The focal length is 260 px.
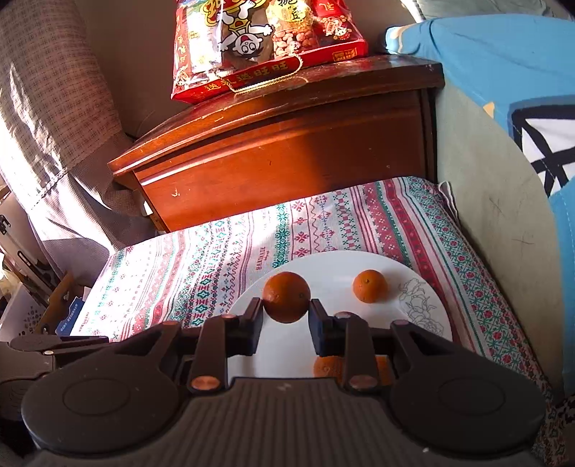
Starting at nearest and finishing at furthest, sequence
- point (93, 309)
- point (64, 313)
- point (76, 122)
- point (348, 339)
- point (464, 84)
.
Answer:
1. point (348, 339)
2. point (464, 84)
3. point (93, 309)
4. point (76, 122)
5. point (64, 313)

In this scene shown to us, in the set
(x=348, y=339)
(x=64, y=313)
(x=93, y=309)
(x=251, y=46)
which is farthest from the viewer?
(x=64, y=313)

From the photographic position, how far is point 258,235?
1.163ft

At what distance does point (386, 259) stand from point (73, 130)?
2.225ft

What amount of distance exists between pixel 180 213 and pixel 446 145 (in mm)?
409

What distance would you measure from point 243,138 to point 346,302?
0.776 ft

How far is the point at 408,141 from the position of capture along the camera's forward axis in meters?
0.303

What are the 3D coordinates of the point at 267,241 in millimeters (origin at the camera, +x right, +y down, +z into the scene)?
(-21, 0, 344)

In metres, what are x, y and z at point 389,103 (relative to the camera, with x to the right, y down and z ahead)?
(0.127, -0.165, 0.273)

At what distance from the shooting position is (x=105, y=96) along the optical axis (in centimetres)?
53.7

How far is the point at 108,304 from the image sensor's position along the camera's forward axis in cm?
35.7

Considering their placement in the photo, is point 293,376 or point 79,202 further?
point 79,202

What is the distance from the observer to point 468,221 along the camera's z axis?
10.10 inches

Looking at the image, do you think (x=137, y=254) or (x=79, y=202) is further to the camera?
(x=79, y=202)

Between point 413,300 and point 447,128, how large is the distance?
0.211 m

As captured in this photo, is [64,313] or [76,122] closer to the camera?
[76,122]

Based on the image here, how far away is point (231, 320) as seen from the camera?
0.095 meters

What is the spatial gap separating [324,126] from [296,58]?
8.15 inches

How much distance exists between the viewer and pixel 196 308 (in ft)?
0.965

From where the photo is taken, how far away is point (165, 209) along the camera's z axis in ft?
1.375

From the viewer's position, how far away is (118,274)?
0.408 meters

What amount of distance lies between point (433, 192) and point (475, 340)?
21.7cm

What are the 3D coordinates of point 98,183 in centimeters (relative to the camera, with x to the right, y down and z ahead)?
(-43.0, -13.5, 50.1)
